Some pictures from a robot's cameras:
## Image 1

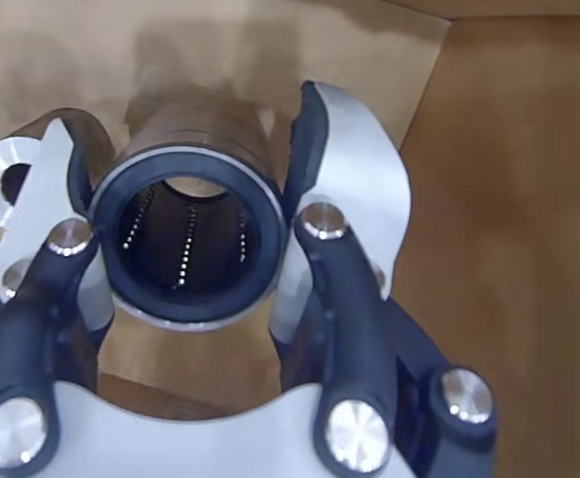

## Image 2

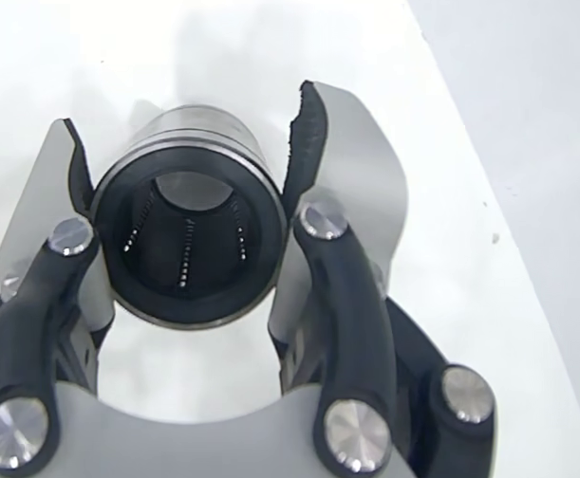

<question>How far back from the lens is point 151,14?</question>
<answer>~152 mm</answer>
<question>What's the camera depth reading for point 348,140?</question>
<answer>~99 mm</answer>
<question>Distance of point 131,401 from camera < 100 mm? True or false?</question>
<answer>False</answer>
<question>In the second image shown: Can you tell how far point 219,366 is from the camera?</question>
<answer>~218 mm</answer>
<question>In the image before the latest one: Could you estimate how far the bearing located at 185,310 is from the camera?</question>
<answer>~103 mm</answer>
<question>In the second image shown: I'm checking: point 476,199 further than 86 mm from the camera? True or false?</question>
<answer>True</answer>
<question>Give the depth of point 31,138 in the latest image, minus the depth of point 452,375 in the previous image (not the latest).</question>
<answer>85 mm</answer>
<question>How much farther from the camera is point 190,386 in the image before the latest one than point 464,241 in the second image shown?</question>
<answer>49 mm</answer>
